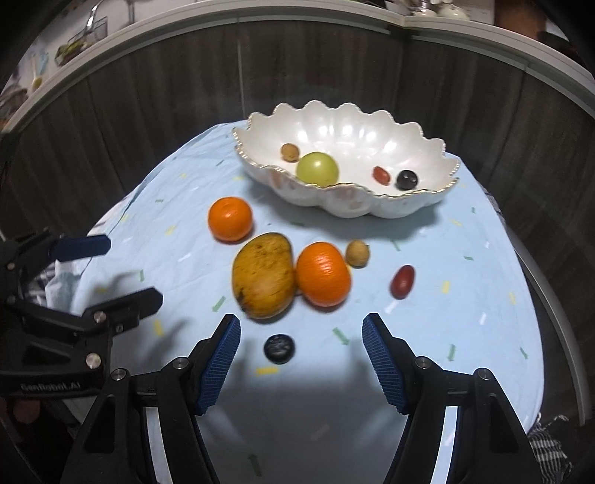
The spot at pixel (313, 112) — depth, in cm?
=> 33.3 cm
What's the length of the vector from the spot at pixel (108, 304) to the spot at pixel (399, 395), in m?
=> 0.137 m
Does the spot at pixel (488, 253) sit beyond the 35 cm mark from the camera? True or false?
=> false
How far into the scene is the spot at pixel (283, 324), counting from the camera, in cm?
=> 16.3 cm
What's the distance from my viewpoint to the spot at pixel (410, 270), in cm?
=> 17.8 cm
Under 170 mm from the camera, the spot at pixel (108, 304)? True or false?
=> true
